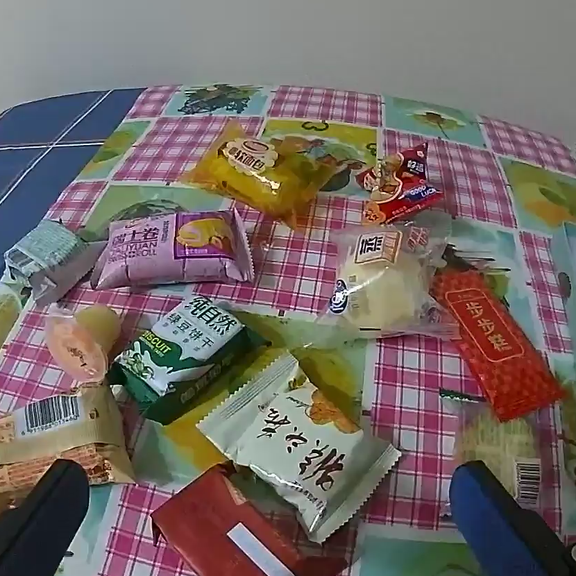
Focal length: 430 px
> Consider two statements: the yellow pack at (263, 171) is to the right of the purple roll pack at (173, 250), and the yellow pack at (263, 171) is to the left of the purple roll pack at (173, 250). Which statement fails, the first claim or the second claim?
the second claim
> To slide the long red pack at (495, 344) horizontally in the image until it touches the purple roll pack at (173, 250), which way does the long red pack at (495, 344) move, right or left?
left
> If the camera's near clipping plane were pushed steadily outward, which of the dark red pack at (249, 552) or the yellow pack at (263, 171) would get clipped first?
the dark red pack
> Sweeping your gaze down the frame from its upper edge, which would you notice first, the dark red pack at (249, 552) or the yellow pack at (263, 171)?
the yellow pack
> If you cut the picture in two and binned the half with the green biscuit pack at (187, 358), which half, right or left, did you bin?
left
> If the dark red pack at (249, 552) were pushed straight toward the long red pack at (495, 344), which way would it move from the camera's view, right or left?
right
